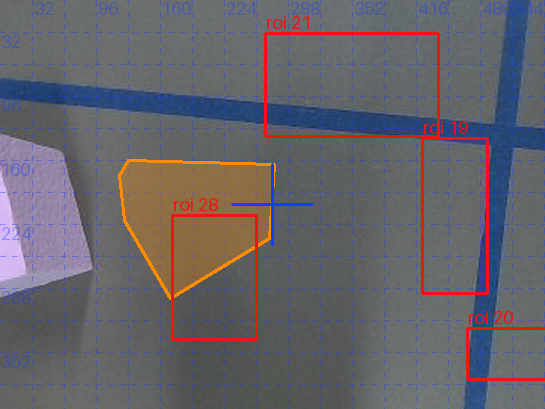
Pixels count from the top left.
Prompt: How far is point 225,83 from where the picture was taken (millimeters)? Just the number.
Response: 342

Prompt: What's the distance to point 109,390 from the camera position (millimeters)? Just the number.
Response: 347

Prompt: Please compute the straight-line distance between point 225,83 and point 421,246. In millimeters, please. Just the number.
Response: 122

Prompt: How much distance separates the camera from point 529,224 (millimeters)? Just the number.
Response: 312

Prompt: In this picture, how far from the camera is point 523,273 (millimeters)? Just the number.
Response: 312

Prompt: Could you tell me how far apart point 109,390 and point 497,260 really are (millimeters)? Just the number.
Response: 197

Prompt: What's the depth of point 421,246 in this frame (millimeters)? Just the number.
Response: 321

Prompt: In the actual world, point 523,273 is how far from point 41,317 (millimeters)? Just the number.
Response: 233

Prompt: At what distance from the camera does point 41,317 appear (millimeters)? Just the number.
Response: 356

